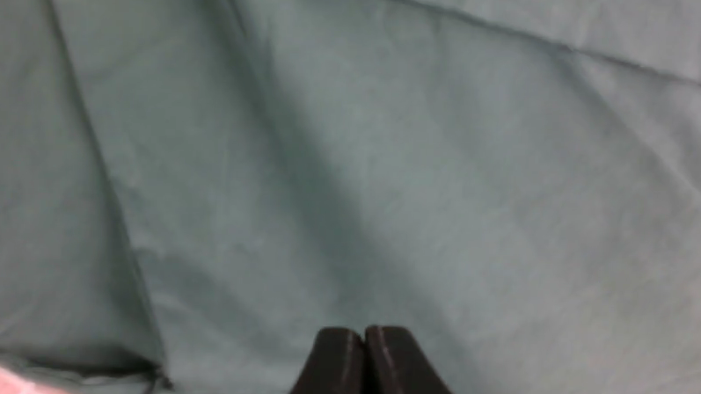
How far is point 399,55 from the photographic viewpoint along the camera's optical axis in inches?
11.97

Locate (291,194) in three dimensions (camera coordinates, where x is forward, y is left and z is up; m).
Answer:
(0.304, 0.023, 0.001)

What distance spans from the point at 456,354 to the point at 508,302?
27 millimetres

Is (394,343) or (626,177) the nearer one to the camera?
(394,343)

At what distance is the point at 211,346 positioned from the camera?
0.300 metres

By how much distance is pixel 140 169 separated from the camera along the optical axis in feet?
1.011

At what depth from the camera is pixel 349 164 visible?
0.297 metres

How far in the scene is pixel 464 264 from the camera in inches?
11.79

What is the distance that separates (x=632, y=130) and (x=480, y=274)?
0.079 m

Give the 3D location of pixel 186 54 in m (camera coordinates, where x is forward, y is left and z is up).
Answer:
(0.307, 0.064, 0.056)

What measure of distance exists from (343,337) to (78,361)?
23.1 centimetres

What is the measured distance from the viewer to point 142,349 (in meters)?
0.307

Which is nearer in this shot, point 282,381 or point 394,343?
point 394,343

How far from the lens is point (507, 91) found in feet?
0.995

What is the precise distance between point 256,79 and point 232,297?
84 millimetres

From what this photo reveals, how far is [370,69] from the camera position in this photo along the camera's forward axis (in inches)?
11.87

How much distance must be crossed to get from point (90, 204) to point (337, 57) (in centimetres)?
11.3

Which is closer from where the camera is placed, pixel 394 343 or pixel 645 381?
pixel 394 343

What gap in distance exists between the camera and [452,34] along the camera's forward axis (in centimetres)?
30.5

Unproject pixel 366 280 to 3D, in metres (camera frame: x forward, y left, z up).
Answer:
(0.302, -0.006, -0.032)

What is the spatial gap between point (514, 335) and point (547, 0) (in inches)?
5.01
